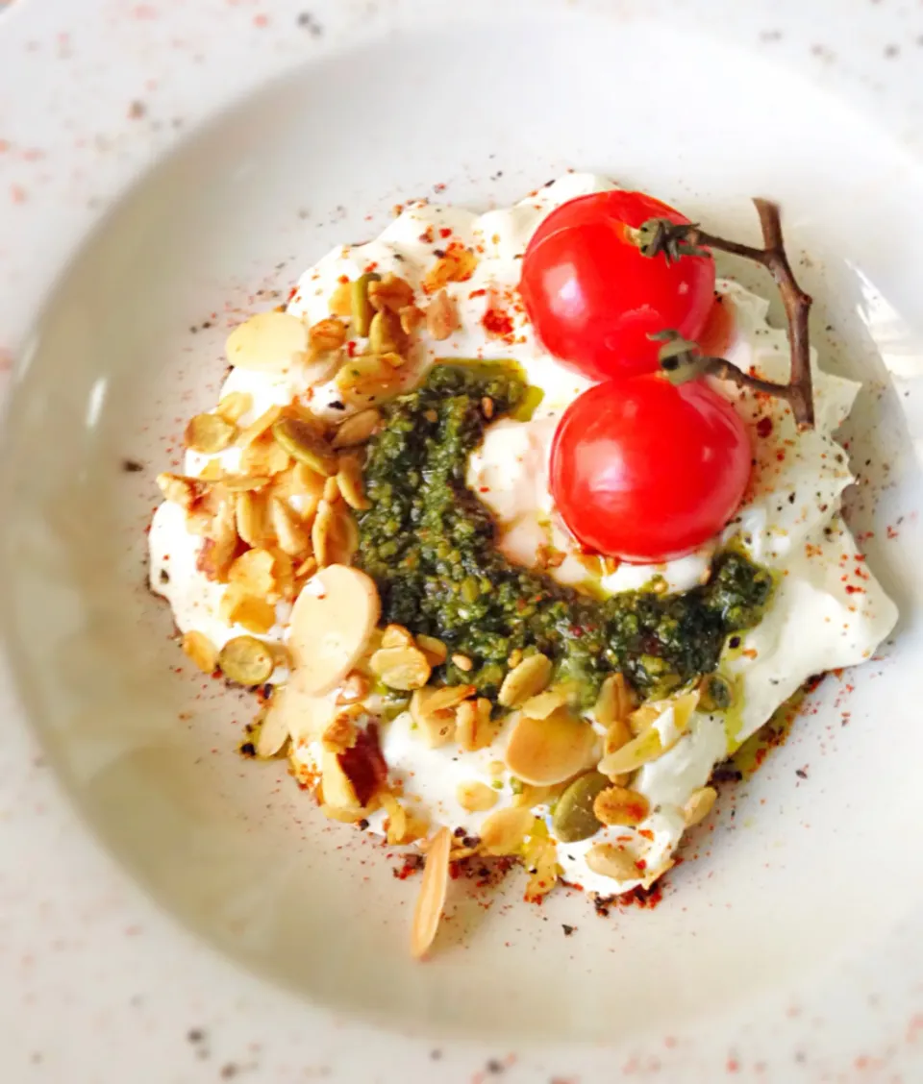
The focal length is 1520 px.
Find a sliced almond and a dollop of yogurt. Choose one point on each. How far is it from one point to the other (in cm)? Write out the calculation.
Sliced almond: at (432, 894), depth ~ 22.4 cm
Dollop of yogurt: at (535, 526), depth ~ 22.7 cm
Offset in the image plane ~ 5.6 cm
Depth offset = 22.7 - 22.4 = 0.3 cm
Total distance = sqrt(offset in the image plane**2 + depth offset**2) = sqrt(5.6**2 + 0.3**2) = 5.6 cm
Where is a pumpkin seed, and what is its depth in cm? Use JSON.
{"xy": [579, 809], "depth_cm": 22.1}
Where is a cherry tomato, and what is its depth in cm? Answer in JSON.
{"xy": [648, 467], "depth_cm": 20.5}
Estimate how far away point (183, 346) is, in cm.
25.4
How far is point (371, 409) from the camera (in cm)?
23.2
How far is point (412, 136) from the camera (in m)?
0.255
